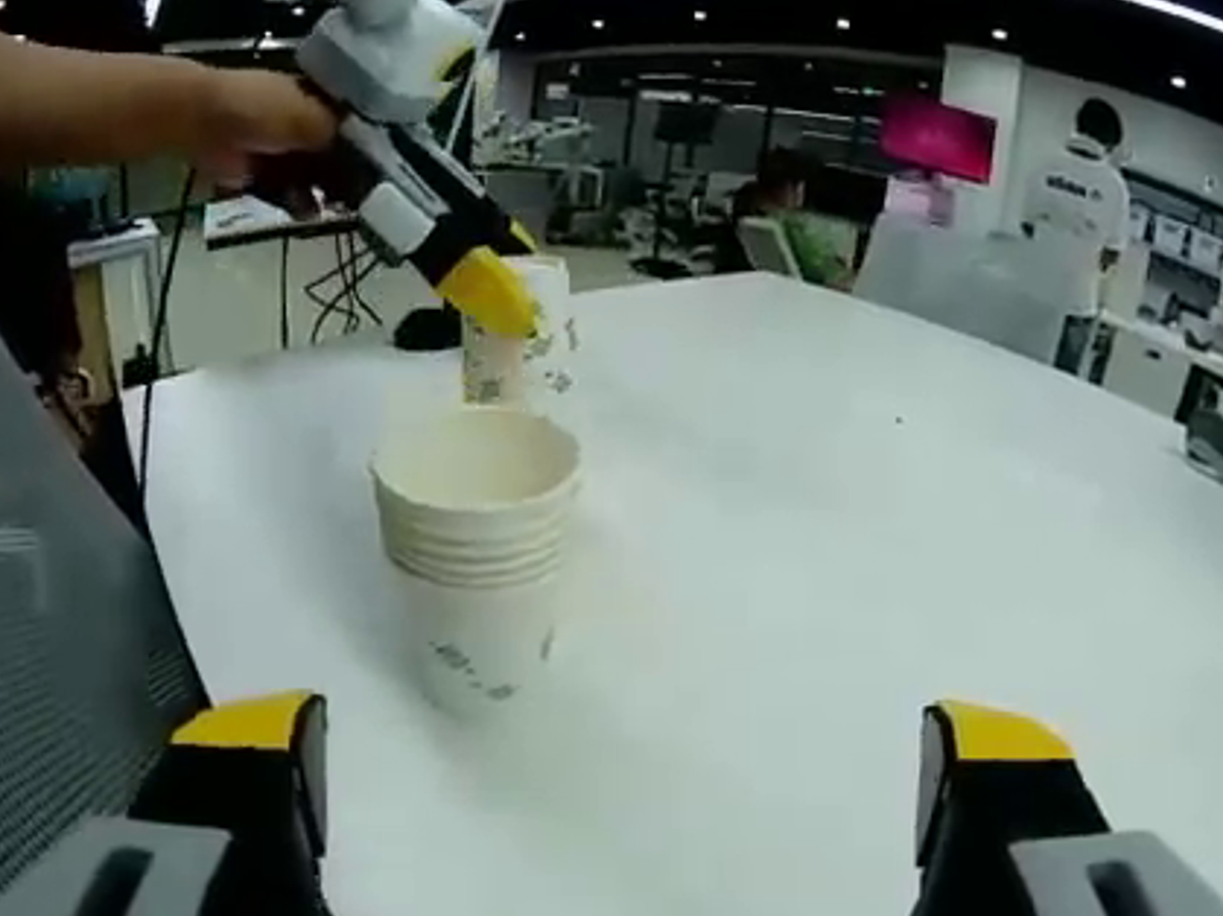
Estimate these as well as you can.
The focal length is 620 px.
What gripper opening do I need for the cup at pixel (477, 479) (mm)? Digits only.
61
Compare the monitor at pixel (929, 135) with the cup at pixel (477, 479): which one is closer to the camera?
cup
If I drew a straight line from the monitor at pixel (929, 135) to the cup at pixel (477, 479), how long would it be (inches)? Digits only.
121.3
